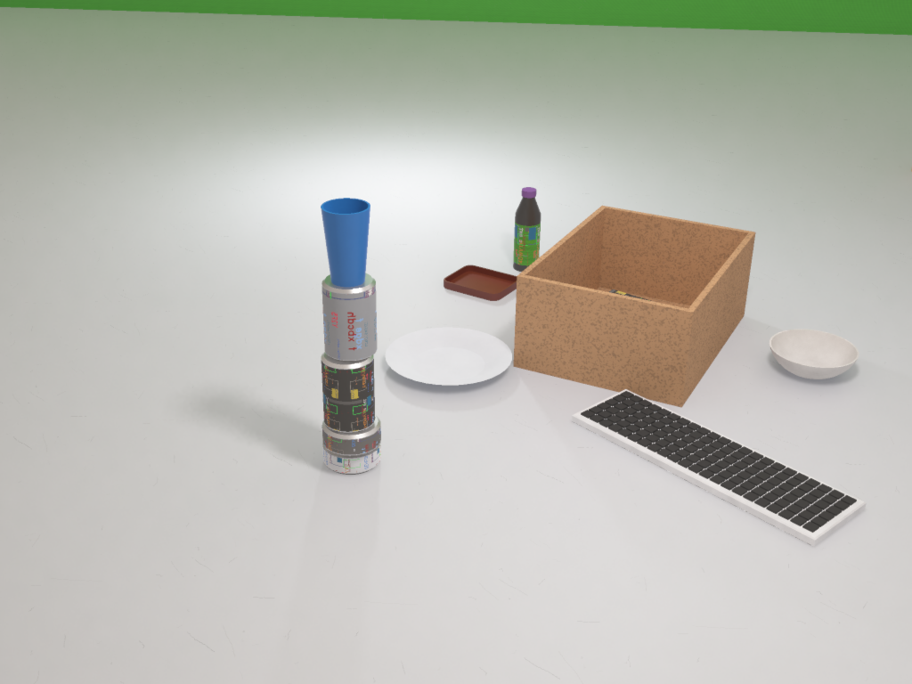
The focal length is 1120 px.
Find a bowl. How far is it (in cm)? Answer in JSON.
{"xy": [813, 353], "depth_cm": 198.1}
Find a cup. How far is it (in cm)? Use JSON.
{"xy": [346, 239], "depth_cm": 148.1}
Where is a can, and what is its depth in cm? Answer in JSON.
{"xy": [350, 320], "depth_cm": 152.8}
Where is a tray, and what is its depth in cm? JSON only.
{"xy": [481, 282], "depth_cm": 226.1}
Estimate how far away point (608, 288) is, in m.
2.24
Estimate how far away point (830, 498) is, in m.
1.56
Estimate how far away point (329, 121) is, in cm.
333.4
